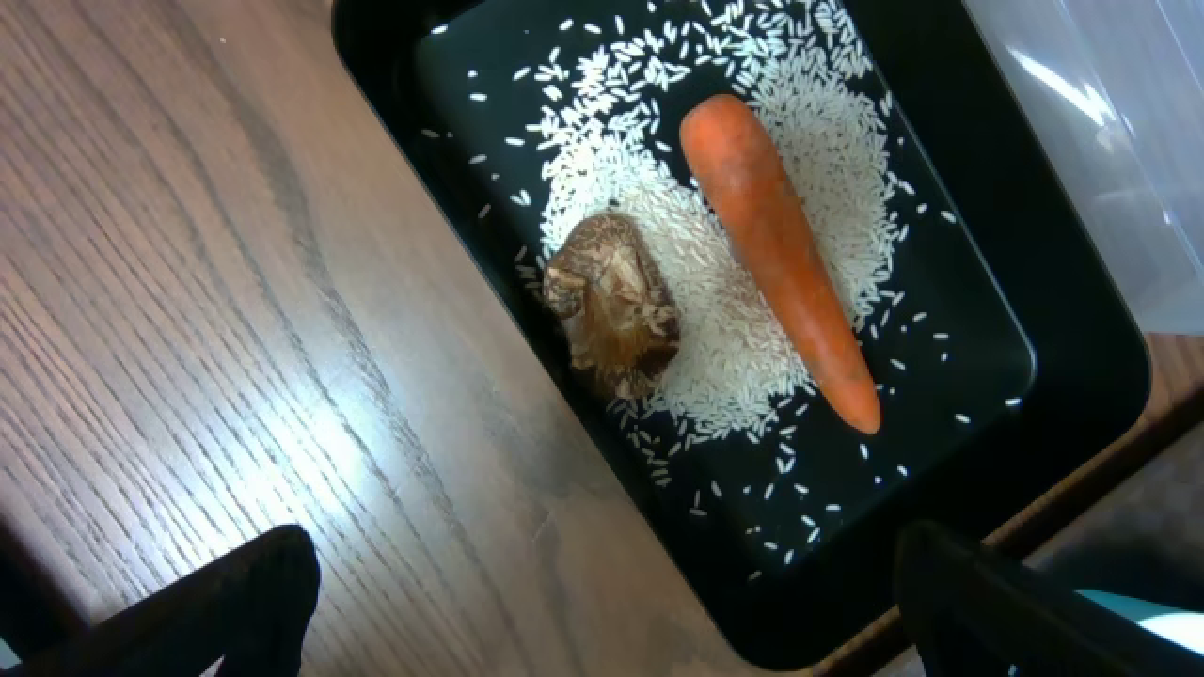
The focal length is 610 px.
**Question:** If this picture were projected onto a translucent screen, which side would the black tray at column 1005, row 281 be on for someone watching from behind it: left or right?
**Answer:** Left.

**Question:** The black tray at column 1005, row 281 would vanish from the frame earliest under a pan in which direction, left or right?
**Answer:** Left.

